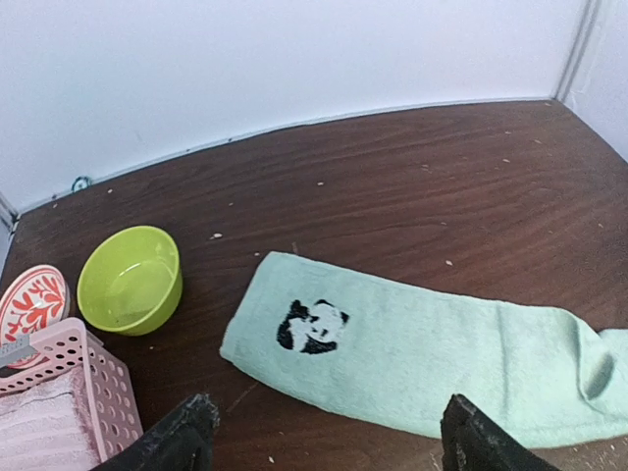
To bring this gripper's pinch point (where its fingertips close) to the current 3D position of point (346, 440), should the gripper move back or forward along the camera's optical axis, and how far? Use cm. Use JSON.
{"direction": "forward", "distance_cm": 13.7}

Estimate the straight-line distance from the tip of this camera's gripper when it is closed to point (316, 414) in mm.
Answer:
173

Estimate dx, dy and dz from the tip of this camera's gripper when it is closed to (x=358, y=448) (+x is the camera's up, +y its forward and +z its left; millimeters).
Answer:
(-107, 132, -27)

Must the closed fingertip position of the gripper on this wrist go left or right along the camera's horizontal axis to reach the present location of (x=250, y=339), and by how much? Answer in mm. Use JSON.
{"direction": "left", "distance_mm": 64}

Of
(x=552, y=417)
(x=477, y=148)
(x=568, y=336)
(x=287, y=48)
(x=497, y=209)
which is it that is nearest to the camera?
(x=552, y=417)

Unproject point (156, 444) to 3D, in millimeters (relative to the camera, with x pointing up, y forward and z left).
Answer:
(-47, 62, 39)

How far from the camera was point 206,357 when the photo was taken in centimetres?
27.3

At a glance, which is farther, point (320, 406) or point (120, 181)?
point (120, 181)

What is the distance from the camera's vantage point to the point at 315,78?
1.505ft

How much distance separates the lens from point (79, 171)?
43.7 centimetres

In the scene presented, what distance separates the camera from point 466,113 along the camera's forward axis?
0.508 meters

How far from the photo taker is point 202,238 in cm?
35.5

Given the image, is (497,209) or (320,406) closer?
(320,406)

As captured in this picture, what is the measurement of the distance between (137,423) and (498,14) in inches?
29.80

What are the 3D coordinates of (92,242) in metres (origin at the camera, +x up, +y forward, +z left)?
(0.003, 0.358, 0.298)

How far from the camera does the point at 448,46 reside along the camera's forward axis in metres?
0.464

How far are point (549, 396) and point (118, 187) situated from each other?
1.926 ft

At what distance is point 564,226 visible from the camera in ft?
1.155

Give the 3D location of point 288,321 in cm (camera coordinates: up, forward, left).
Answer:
(-6.9, 29.3, 3.0)

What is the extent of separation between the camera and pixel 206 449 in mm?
82

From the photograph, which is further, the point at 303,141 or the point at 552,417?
the point at 303,141

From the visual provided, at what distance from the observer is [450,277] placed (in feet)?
1.040

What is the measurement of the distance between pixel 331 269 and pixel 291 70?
30.8cm

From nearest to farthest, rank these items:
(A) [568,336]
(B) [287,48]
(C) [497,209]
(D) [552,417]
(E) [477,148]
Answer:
1. (D) [552,417]
2. (A) [568,336]
3. (C) [497,209]
4. (B) [287,48]
5. (E) [477,148]

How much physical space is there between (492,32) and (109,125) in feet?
2.158

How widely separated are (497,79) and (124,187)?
69.4 cm

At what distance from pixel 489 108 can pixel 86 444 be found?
721mm
